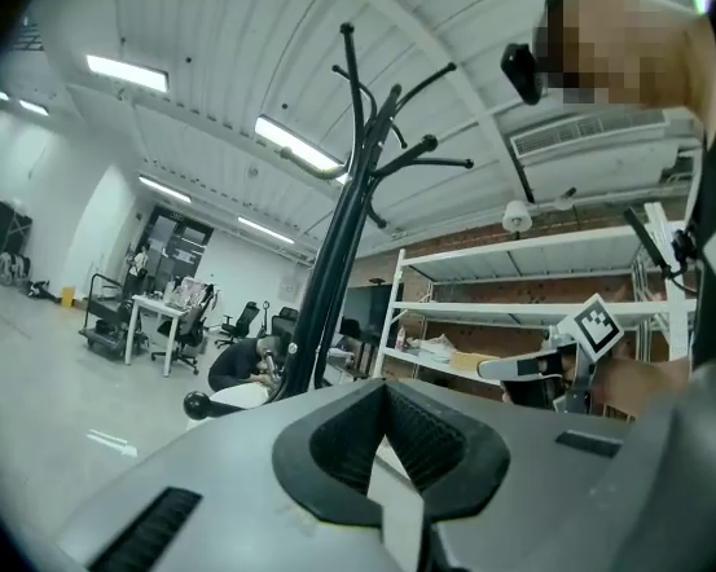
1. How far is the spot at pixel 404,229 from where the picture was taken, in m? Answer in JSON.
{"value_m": 3.18}
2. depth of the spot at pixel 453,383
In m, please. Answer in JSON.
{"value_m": 1.63}
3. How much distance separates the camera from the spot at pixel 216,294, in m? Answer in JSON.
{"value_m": 2.36}
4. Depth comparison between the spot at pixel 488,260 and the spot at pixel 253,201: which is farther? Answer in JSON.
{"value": "spot at pixel 253,201"}
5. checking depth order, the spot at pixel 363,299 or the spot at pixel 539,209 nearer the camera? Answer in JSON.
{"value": "spot at pixel 539,209"}
